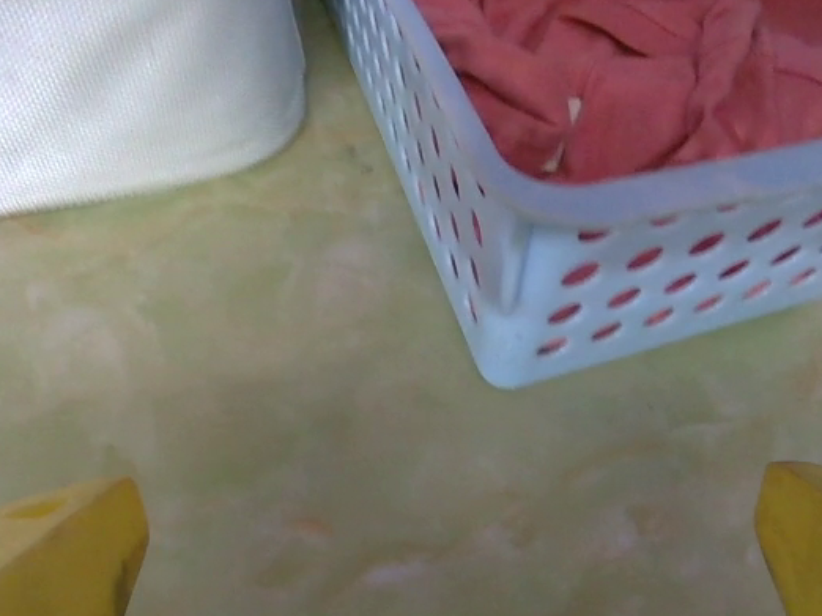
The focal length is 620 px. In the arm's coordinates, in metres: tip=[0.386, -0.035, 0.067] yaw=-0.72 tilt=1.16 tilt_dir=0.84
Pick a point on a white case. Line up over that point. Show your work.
White case: pixel (115, 55)
Going straight down, the gripper lands at: (445, 594)
Gap right in the image ≈ -0.090 m
Gap up in the image ≈ 0.119 m
Image right, in the arm's axes = (cos(yaw), sin(yaw)) = (cos(-0.72), sin(-0.72)) = (0.752, -0.659)
Image up, in the arm's axes = (-sin(yaw), cos(yaw)) = (0.659, 0.752)
Move = gap right × image right + gap up × image up = -0.090 × (0.752, -0.659) + 0.119 × (0.659, 0.752) = (0.011, 0.149) m
New position = tip + move = (0.386, -0.035) + (0.011, 0.149) = (0.397, 0.114) m
Distance to move = √(0.011² + 0.149²) = 0.149 m
Lined up before the move (within 0.02 m)? 0.149 ≥ 0.02, so no
